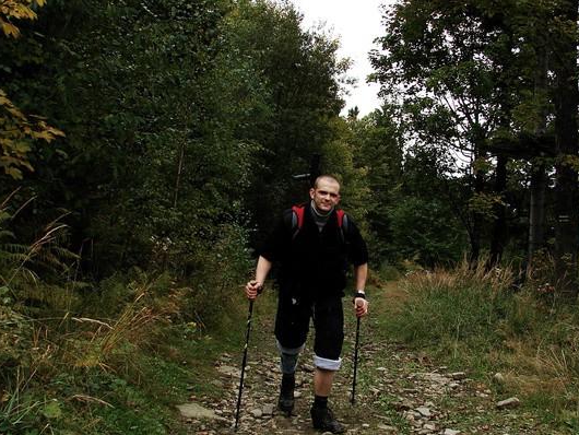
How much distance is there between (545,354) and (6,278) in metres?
5.55

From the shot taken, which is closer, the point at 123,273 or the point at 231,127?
the point at 123,273

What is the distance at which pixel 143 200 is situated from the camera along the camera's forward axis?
8198 mm

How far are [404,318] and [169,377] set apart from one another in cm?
499

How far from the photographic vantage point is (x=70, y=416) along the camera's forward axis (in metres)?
3.56

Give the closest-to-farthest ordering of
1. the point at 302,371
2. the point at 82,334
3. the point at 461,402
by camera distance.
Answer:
1. the point at 82,334
2. the point at 461,402
3. the point at 302,371

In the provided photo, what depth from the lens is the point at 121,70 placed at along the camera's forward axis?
254 inches

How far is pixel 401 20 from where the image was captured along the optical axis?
13.2m

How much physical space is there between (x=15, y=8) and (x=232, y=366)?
16.2ft

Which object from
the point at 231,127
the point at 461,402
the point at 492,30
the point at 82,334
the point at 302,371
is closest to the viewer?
the point at 82,334

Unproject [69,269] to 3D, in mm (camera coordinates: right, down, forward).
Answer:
(-2252, 530, 5703)

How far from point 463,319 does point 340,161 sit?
1965 cm

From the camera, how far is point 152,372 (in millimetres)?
5300

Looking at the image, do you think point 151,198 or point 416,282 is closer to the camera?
point 151,198

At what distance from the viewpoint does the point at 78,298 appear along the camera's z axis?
17.9 feet

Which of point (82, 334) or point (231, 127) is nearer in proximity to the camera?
point (82, 334)

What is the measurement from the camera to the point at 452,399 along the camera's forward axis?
5.92 meters

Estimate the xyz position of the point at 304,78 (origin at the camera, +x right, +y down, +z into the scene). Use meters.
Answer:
(0.63, -5.93, 23.35)

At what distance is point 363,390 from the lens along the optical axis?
20.4 feet

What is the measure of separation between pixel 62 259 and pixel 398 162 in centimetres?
1509

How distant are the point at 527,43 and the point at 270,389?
7.88m

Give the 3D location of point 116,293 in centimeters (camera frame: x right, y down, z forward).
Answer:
(-189, 83, 610)

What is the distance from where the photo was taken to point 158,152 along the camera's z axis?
7.91 m
